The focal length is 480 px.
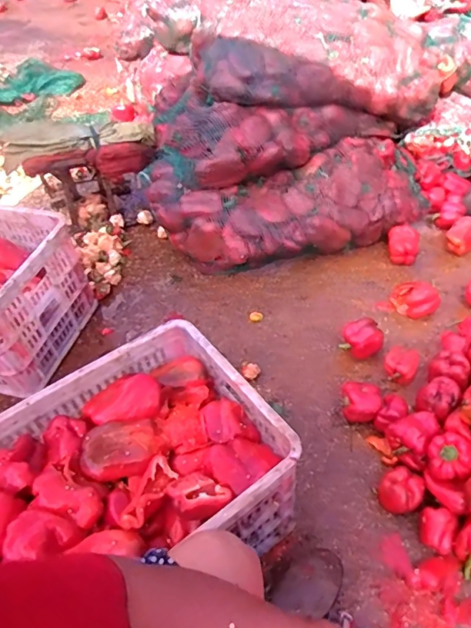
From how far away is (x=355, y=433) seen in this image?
3.384ft

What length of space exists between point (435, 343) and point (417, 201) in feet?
1.671

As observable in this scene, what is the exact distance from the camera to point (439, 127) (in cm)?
161.5

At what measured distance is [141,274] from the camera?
145.7 centimetres

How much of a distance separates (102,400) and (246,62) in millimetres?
1013

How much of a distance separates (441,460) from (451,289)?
2.075 ft

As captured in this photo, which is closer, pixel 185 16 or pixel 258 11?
pixel 258 11

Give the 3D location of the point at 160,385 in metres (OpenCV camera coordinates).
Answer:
(-0.133, 0.127, 0.845)

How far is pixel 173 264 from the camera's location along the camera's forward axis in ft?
4.864

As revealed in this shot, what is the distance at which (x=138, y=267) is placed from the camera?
147.5 cm

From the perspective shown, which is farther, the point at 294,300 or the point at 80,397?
the point at 294,300

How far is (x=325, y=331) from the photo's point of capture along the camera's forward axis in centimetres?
125.1

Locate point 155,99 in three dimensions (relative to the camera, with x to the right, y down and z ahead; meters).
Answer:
(-0.277, -0.741, 1.673)

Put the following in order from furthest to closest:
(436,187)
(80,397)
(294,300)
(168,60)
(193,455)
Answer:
(168,60) → (436,187) → (294,300) → (80,397) → (193,455)

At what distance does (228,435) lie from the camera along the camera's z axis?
2.531 ft

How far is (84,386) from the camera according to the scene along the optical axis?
0.838 m

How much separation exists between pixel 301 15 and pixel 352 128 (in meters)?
0.388

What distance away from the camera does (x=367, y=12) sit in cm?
152.1

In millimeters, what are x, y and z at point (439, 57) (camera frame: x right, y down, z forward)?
(651, -818, 1527)

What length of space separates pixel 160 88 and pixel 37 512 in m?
1.453

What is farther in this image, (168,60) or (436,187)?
(168,60)

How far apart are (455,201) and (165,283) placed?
946 millimetres

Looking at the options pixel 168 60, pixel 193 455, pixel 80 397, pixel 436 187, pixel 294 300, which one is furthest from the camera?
pixel 168 60
